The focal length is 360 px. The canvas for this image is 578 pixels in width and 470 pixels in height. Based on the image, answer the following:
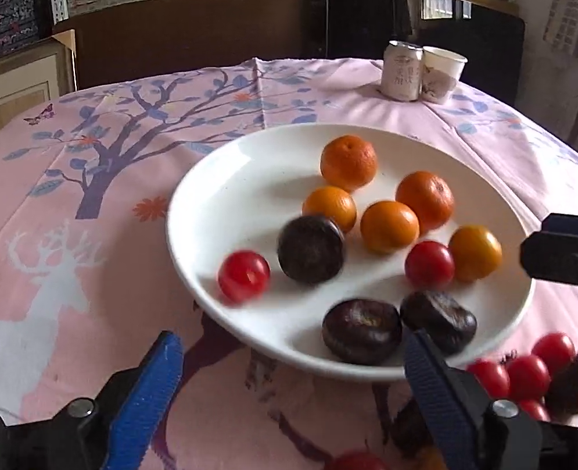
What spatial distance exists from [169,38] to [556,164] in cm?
114.4

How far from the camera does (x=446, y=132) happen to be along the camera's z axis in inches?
17.00

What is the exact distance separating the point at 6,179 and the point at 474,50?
1.583 m

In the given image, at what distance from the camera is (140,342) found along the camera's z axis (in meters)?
0.189

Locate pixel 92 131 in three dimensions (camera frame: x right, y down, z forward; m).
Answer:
(-0.263, -0.140, 0.414)

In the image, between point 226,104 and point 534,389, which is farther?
point 226,104

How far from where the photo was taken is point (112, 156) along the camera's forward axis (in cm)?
35.7

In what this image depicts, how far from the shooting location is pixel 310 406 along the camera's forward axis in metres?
0.165

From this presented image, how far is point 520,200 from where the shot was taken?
31.6cm

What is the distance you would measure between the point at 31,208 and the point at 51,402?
210mm

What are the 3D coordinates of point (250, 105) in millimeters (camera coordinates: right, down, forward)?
(-54, -181, 477)

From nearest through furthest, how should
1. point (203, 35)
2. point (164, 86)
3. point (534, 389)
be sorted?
point (534, 389)
point (164, 86)
point (203, 35)

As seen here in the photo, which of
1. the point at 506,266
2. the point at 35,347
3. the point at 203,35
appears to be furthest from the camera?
the point at 203,35

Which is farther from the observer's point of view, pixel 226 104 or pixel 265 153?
pixel 226 104

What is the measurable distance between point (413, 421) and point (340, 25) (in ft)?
4.036

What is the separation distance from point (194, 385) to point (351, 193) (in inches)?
7.79

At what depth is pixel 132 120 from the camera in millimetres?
431

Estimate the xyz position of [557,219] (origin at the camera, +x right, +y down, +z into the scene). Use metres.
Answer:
(0.138, -0.009, 0.145)

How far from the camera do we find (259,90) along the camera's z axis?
1.682ft

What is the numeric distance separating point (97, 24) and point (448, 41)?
4.253ft

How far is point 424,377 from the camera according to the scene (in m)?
0.092

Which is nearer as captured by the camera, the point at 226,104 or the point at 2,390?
the point at 2,390

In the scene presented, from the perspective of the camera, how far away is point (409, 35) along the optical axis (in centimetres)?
112.9
